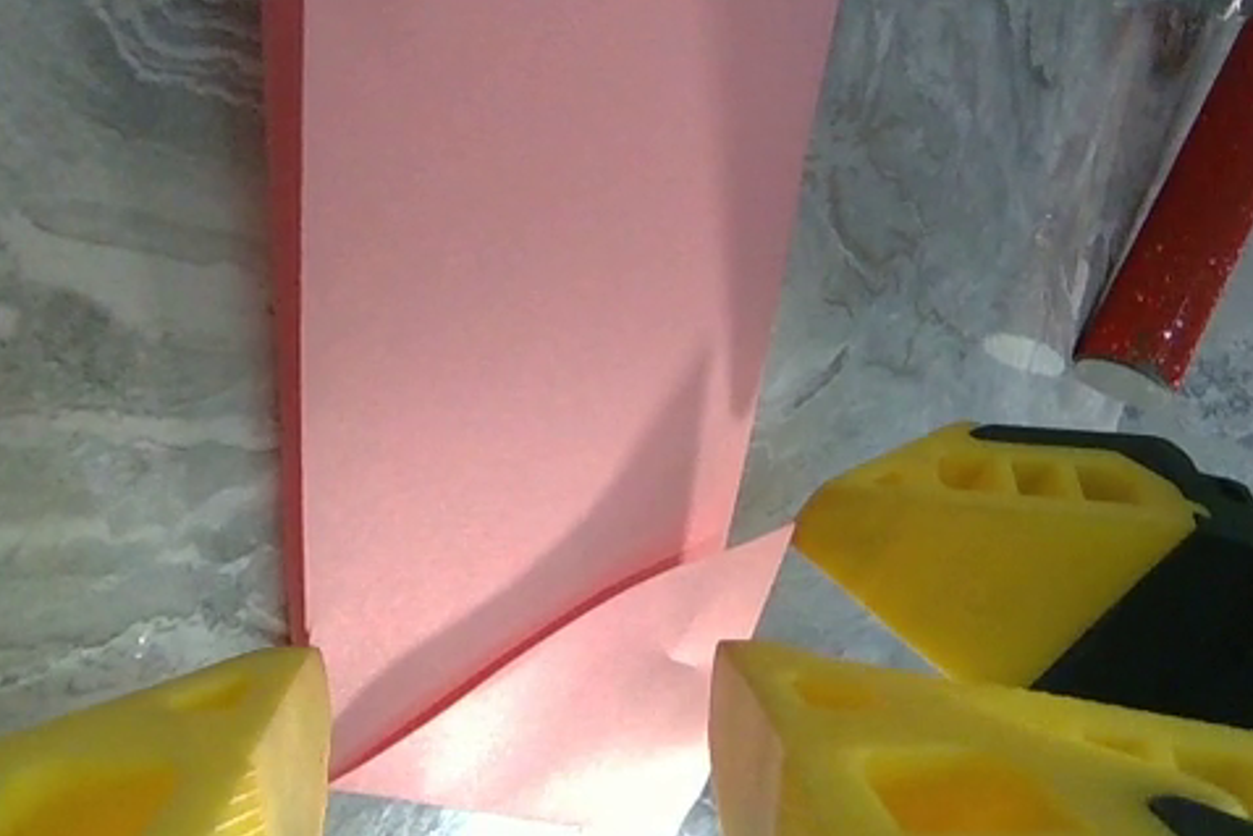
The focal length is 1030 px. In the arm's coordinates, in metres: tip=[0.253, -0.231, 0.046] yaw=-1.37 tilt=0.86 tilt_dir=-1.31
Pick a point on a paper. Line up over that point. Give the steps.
Paper: pixel (543, 90)
Where the gripper would land: (288, 555)
Gap right in the picture: about 0.035 m
Gap up in the picture: about 0.047 m
Picture right, in the arm's axes = (cos(yaw), sin(yaw)) = (cos(-1.37), sin(-1.37)) = (0.199, -0.980)
Picture up, in the arm's axes = (-sin(yaw), cos(yaw)) = (0.980, 0.199)
Move = gap right * picture right + gap up * picture up = 0.035 * (0.199, -0.980) + 0.047 * (0.980, 0.199) = (0.053, -0.025) m
Goal = tip + move = (0.253, -0.231) + (0.053, -0.025) = (0.306, -0.256) m
Length of the move = sqrt(0.053^2 + (-0.025)^2) = 0.059 m
Lined up before moving (within 0.02 m)? 0.059 >= 0.02, so no
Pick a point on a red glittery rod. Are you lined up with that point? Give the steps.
Red glittery rod: pixel (1149, 323)
Where the gripper would land: (288, 555)
Gap right in the picture: about 0.402 m
Gap up in the picture: about -0.096 m (measured in the arm's xy plane; from this camera angle, the point appears above the landing spot)
Picture right, in the arm's axes = (cos(yaw), sin(yaw)) = (cos(-1.37), sin(-1.37)) = (0.199, -0.980)
Picture up, in the arm's axes = (-sin(yaw), cos(yaw)) = (0.980, 0.199)
Move = gap right * picture right + gap up * picture up = 0.402 * (0.199, -0.980) + (-0.096) * (0.980, 0.199) = (-0.014, -0.413) m
Goal = tip + move = (0.253, -0.231) + (-0.014, -0.413) = (0.239, -0.644) m
Length of the move = sqrt((-0.014)^2 + (-0.413)^2) = 0.413 m
Lined up (within 0.02 m)? 0.413 >= 0.02, so no
